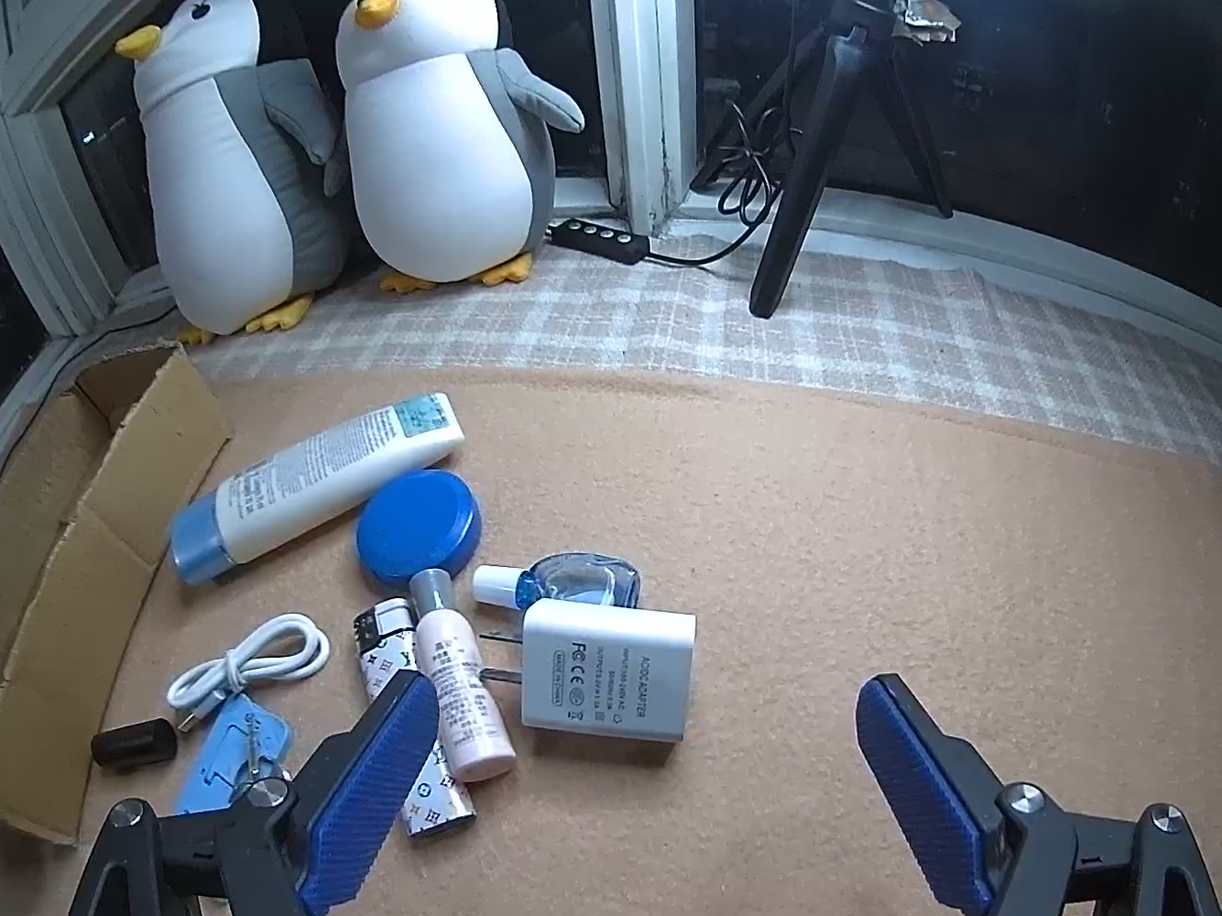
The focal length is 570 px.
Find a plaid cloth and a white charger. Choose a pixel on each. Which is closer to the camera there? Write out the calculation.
Plaid cloth: pixel (940, 337), depth ≈ 27.3 cm
White charger: pixel (598, 668), depth ≈ 14.8 cm
Compare the depths: 14.8 < 27.3
Closer to the camera: white charger
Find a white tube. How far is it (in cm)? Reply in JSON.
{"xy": [333, 469], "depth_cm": 20.4}
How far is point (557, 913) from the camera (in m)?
0.133
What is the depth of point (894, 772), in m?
0.091
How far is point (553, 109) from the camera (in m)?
0.243
